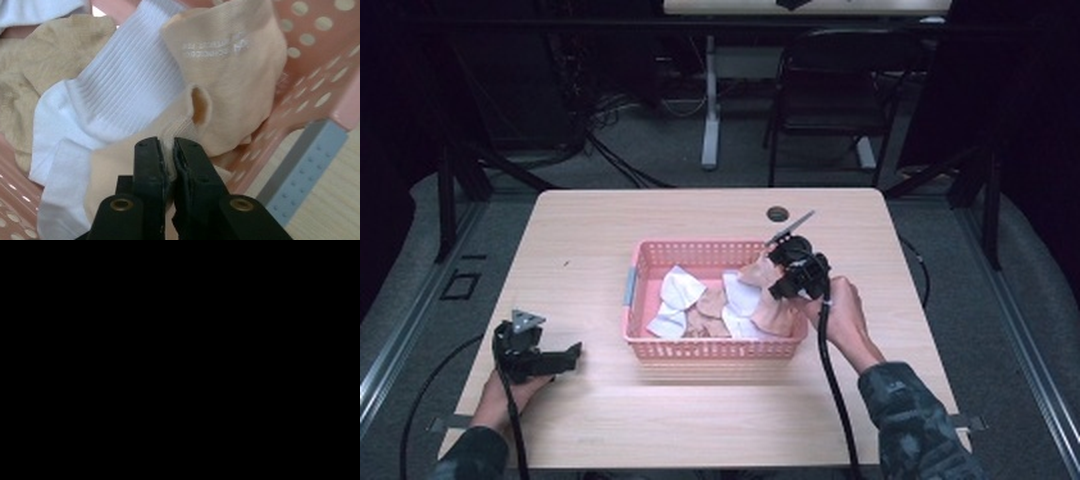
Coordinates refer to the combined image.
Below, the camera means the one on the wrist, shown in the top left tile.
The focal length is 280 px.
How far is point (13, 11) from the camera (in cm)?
19.5
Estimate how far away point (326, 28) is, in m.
0.15
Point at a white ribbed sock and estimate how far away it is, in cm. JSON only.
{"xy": [120, 86], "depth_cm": 18.4}
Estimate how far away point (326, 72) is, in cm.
14.6
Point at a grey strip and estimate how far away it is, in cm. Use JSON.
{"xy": [300, 169], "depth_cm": 10.9}
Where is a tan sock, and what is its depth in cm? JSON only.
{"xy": [31, 60], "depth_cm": 18.8}
